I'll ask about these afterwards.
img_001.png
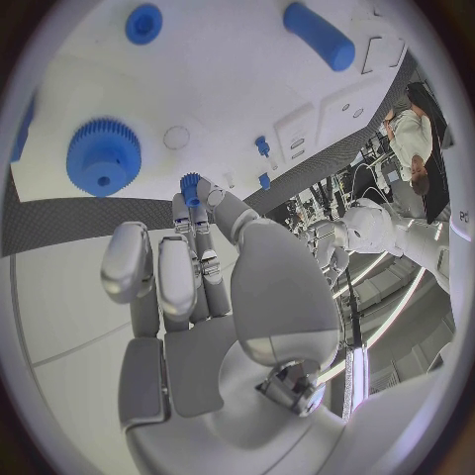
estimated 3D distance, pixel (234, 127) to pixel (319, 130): 149 mm.
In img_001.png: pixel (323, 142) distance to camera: 206 mm.
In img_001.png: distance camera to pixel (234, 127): 119 mm.
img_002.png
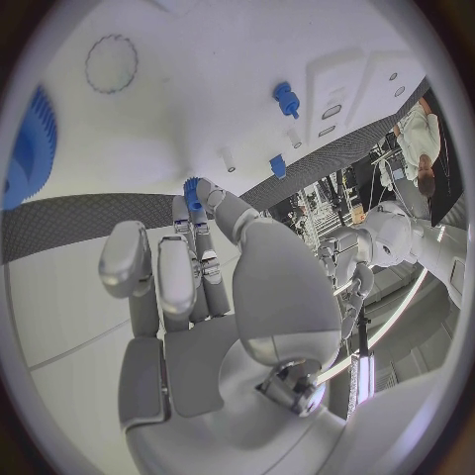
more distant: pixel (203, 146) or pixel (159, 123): Pixel (203, 146).
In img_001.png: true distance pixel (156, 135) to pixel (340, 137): 318 mm.
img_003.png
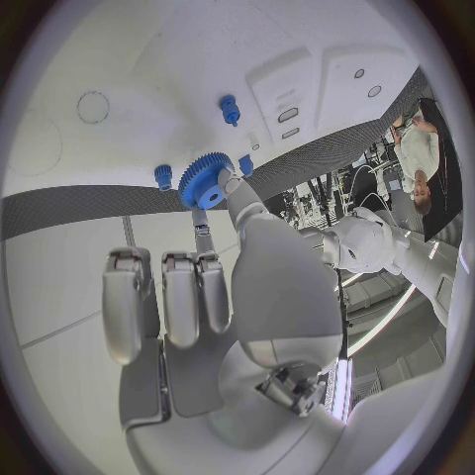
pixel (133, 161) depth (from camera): 110 mm.
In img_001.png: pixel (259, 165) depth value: 213 mm.
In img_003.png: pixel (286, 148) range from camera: 207 mm.
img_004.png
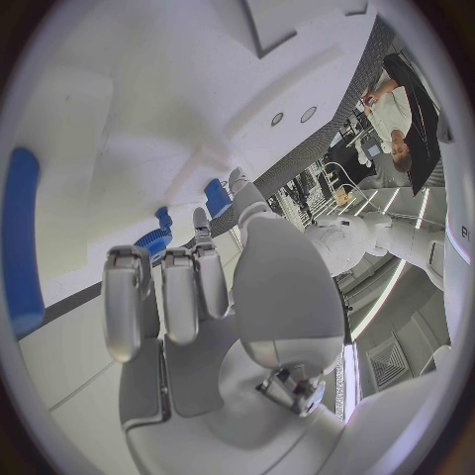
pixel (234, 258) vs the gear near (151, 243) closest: The gear near (151, 243).
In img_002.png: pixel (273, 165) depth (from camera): 176 mm.
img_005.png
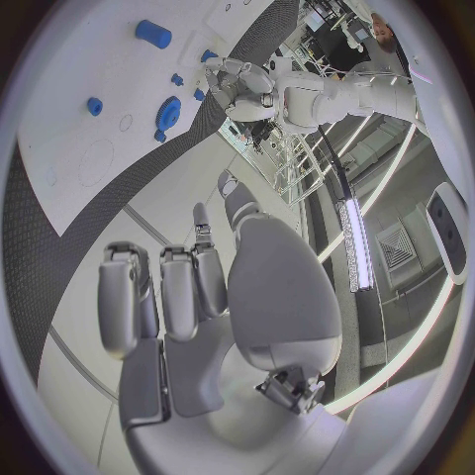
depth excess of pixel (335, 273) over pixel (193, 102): 1733 mm.
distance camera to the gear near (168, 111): 195 mm.
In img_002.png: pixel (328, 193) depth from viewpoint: 614 mm.
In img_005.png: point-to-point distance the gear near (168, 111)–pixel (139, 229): 877 mm.
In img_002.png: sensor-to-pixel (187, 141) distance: 91 mm.
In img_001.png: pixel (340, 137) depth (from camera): 195 mm.
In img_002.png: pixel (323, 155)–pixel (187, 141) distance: 295 mm.
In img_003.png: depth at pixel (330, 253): 192 mm.
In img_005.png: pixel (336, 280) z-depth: 1943 mm.
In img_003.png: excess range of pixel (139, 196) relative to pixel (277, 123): 65 mm.
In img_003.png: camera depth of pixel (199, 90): 75 mm.
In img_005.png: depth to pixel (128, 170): 222 mm.
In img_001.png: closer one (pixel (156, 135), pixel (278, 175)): Pixel (156, 135).
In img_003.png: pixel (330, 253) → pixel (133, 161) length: 295 mm.
